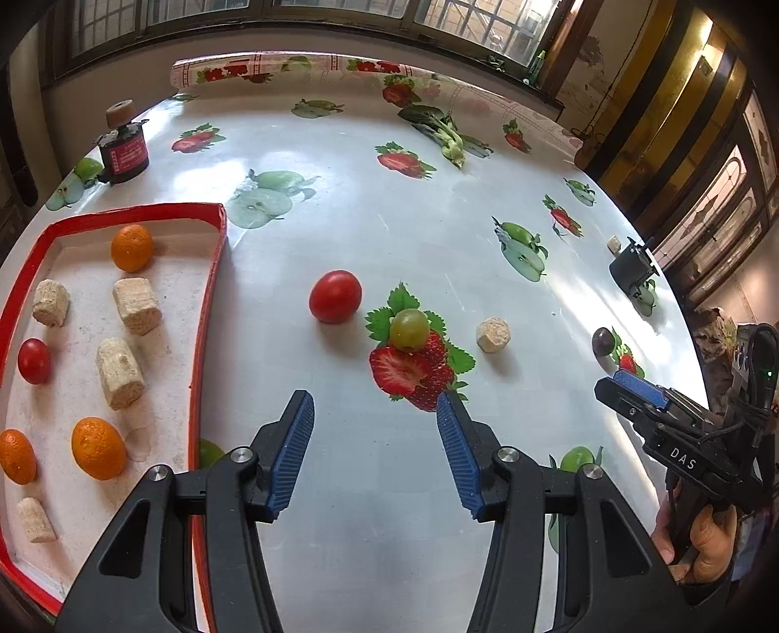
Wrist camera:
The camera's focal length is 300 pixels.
If a line-scan sensor read this frame column by column starting from the left edge, which would it capture first, the chunk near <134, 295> or the green fruit near <409, 328>?
the chunk

A sideways reach starts at the chunk and ends at the red tomato near <336, 295>. Which image direction is that, right or left?
right

Could the gripper sweep through the whole left half of the photo and hit the part of the red-rimmed tray near <174, 345>?
yes

If you stood beside the camera facing the same way as the lens, which side is the red-rimmed tray near <174, 345> on, left or right?
left

